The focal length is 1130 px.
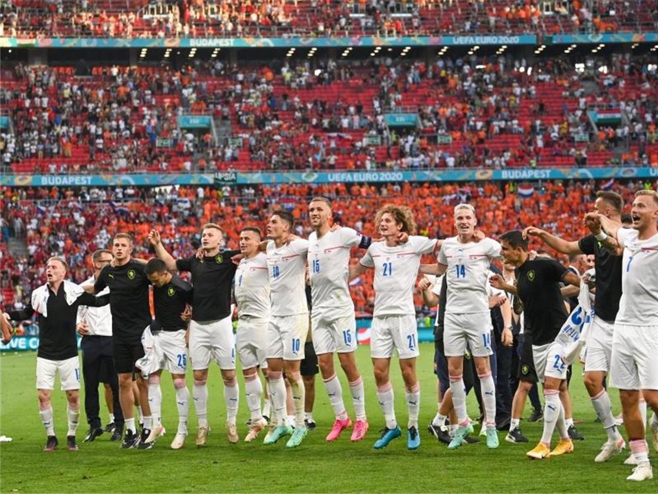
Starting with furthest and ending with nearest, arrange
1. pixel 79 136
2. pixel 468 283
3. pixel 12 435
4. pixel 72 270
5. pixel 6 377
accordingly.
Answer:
pixel 79 136, pixel 72 270, pixel 6 377, pixel 12 435, pixel 468 283

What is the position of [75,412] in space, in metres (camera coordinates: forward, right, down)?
(12.76, -2.86, 1.87)

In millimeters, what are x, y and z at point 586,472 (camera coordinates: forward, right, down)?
(9842, 2247, 1967)

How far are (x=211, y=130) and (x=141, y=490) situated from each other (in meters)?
41.5

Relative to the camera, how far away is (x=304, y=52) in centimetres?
5469

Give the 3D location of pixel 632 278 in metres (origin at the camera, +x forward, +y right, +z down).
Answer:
(9.15, 2.46, 0.26)

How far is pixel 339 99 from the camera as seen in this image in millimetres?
51937

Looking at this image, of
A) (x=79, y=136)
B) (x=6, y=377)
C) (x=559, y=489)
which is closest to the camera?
(x=559, y=489)

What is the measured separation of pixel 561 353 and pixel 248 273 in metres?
3.66

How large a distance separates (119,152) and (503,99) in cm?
1765

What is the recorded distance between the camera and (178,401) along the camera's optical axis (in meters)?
12.6

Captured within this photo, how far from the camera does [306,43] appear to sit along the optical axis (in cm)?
5250

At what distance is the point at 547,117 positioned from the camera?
167ft

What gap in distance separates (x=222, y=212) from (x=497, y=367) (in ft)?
99.4

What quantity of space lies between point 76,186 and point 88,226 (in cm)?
388

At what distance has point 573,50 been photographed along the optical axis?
5586 cm

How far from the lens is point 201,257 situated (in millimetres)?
12556

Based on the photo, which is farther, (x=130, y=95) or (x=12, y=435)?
(x=130, y=95)

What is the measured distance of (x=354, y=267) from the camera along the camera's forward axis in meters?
12.4

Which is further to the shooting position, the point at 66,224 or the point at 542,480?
the point at 66,224

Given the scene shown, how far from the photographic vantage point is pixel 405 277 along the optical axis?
38.5 ft

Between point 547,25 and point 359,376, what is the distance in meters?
45.2

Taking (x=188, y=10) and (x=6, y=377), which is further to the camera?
(x=188, y=10)
